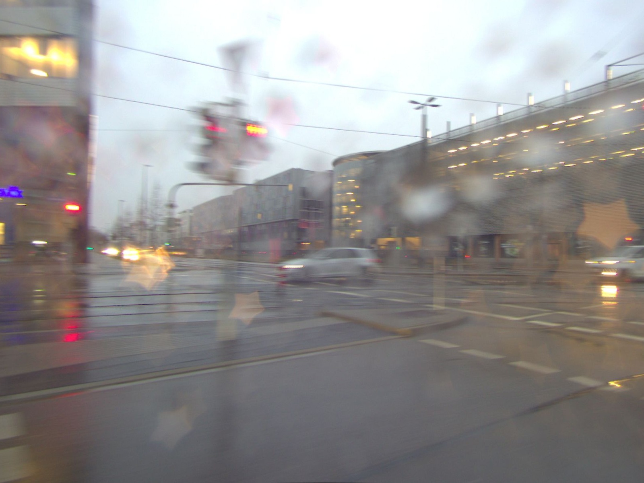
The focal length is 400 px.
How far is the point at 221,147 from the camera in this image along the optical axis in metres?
5.58

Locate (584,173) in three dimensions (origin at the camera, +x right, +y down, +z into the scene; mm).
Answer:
(35595, -8889, 53265)

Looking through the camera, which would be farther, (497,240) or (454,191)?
(454,191)

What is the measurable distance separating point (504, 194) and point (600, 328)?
6232 cm

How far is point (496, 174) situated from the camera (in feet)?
214

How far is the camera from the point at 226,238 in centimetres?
592

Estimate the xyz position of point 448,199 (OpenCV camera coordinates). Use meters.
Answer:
(23.59, -7.55, 73.42)

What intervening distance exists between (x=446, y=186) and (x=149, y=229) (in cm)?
5660

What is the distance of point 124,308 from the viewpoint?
27.2 ft

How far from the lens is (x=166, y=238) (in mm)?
24303

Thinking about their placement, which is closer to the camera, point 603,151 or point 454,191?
point 603,151

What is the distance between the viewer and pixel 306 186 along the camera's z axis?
31545 millimetres

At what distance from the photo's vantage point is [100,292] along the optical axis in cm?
1153

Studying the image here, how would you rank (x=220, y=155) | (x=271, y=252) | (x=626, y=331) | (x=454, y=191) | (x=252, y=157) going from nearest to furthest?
(x=220, y=155) < (x=252, y=157) < (x=626, y=331) < (x=271, y=252) < (x=454, y=191)

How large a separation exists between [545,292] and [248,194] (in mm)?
10768

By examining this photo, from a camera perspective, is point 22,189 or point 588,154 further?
point 588,154

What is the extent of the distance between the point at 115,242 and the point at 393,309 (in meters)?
68.9

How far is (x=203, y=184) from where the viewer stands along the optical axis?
5.82 m

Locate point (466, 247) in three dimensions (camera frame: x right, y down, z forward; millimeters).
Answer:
(25747, 992, 70298)

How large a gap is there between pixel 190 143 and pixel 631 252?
77.1ft

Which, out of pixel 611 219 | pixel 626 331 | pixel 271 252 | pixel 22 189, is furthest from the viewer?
pixel 611 219

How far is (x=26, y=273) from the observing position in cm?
1717

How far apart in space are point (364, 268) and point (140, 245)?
2651 centimetres
